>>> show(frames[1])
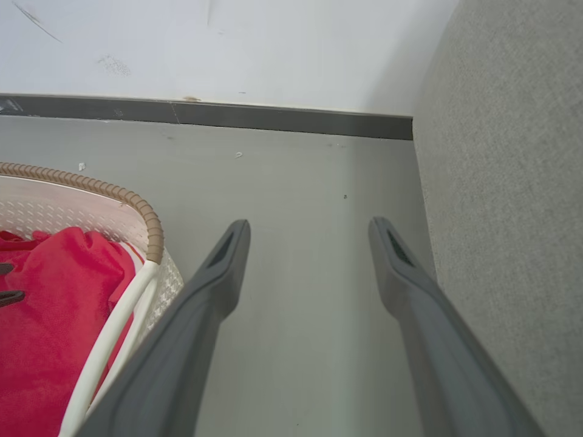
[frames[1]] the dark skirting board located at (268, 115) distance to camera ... 49.0 cm.
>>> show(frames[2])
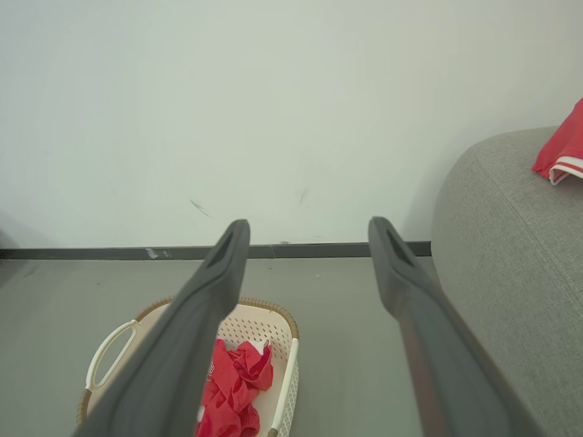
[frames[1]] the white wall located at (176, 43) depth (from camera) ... 40.2 cm.
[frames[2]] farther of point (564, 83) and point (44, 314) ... Point (44, 314).
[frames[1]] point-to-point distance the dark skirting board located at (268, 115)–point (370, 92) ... 16.4 cm.
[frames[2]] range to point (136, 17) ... 47.8 cm.
